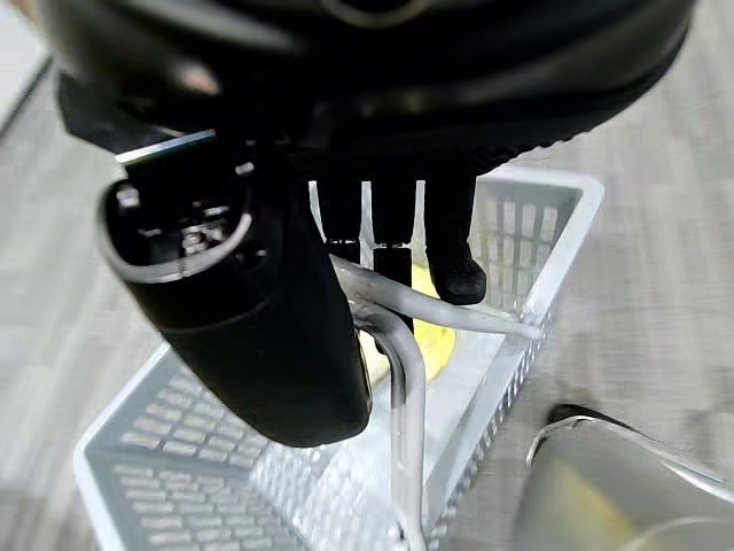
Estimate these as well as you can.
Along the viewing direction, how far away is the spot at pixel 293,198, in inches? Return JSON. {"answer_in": 2.4}
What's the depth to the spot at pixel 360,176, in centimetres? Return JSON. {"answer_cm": 7.6}
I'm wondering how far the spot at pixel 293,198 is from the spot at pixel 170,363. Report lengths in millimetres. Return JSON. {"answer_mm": 313}
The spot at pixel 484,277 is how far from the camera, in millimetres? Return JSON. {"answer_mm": 133}
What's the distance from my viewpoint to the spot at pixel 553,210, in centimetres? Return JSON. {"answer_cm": 28.7}
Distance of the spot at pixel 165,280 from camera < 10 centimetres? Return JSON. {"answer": true}
